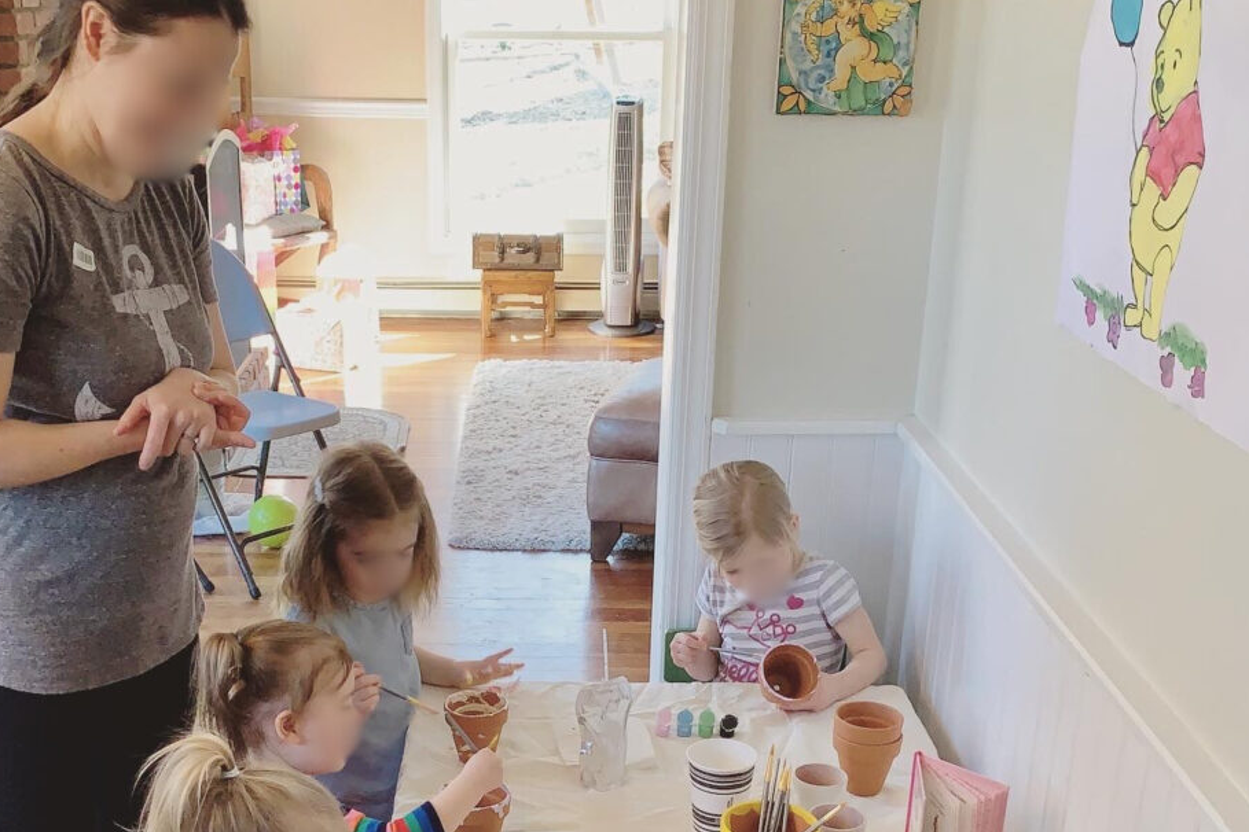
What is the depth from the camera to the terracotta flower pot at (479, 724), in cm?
193.8
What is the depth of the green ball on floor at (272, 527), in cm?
444.5
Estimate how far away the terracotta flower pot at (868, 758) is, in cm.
190.2
